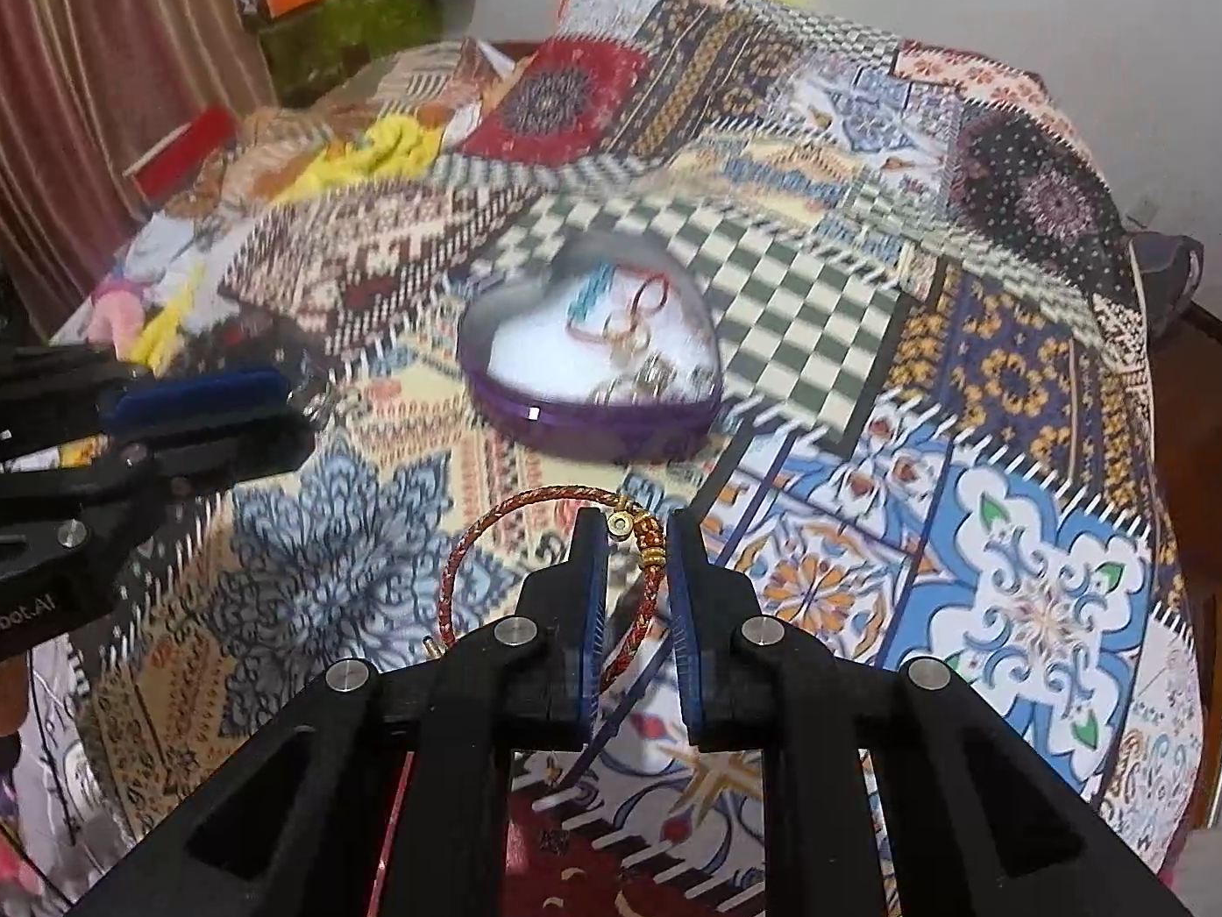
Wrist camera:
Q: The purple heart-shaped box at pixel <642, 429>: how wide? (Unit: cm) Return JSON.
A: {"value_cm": 9.7}
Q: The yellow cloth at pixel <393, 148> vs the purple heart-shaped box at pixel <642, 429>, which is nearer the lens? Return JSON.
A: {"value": "purple heart-shaped box"}
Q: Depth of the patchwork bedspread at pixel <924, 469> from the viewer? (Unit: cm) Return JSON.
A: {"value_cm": 19.9}
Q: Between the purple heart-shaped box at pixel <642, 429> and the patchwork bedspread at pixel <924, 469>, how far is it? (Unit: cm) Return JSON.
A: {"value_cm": 12.0}
